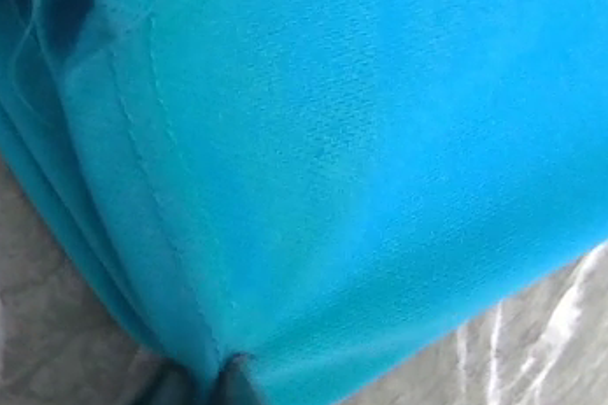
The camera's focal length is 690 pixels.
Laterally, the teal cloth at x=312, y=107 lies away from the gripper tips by 21 mm to the right.
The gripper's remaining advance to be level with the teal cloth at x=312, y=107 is 31 mm.
